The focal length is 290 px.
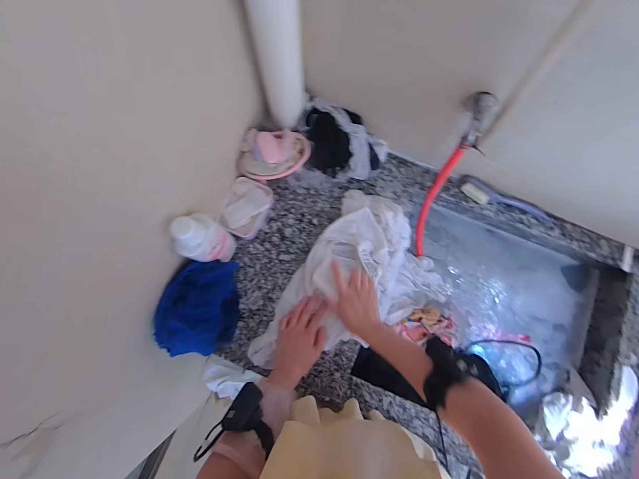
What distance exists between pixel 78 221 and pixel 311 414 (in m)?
0.495

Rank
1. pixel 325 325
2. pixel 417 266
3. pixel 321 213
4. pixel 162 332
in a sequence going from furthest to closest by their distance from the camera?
pixel 417 266 > pixel 321 213 > pixel 325 325 > pixel 162 332

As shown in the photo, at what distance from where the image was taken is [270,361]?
0.612m

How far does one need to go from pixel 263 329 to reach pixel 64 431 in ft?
1.120

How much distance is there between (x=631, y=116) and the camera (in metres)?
0.813

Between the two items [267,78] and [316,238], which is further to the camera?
[316,238]

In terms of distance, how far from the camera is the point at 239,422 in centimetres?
43.1

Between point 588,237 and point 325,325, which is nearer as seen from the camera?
point 325,325

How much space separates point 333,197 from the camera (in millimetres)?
703

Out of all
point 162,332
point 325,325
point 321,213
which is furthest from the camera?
point 321,213

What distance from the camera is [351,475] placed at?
13.19 inches

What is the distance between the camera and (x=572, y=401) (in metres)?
0.684

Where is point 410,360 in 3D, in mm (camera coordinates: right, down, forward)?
(165, 219, 526)

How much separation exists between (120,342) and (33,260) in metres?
0.241

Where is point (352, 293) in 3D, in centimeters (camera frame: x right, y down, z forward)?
(6.8, 11.3, 60.3)

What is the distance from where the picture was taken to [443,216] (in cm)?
82.4

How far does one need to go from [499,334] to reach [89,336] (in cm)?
91.0

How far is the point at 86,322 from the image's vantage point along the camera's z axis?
47.3cm

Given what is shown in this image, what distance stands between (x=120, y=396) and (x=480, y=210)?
2.843 feet

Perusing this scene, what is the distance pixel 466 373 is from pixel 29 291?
582 mm

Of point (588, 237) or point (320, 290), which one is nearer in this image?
point (320, 290)

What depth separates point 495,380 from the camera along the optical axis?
73.1 cm

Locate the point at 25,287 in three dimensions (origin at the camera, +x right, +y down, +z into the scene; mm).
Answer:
(-367, 59, 363)
